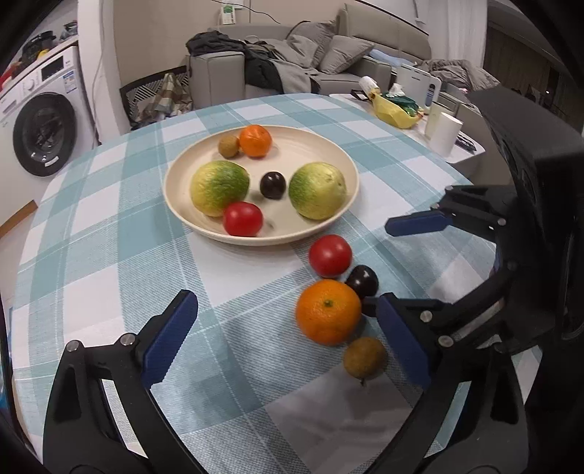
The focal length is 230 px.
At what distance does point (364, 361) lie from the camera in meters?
0.10

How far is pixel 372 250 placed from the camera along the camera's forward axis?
18.5 cm

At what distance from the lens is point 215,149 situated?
0.27m

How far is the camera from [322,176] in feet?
0.54

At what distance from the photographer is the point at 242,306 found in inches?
5.84

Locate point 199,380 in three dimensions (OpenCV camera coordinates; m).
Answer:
(-0.055, 0.096, 0.110)

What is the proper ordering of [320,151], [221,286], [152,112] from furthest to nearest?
[152,112], [320,151], [221,286]

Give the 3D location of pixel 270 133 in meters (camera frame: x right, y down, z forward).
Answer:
(-0.021, -0.128, 0.284)

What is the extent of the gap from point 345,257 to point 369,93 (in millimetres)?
854

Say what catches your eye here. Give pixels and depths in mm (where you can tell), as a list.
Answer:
- washing machine (40,120)
- sofa (338,82): 1172 mm
- dark plum (362,281): 140 mm
- cream plate (339,153): 243 mm
- tomato (329,255): 149 mm
- side table (467,155): 582 mm

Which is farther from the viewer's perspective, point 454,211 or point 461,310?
point 454,211

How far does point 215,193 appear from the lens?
0.17 metres

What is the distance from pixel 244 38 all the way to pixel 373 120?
1.35m

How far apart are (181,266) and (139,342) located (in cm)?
10.8

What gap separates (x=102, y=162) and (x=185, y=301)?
1.179 ft

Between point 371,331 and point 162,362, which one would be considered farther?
point 371,331

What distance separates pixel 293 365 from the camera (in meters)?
0.12

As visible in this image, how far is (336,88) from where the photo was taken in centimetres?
119.2
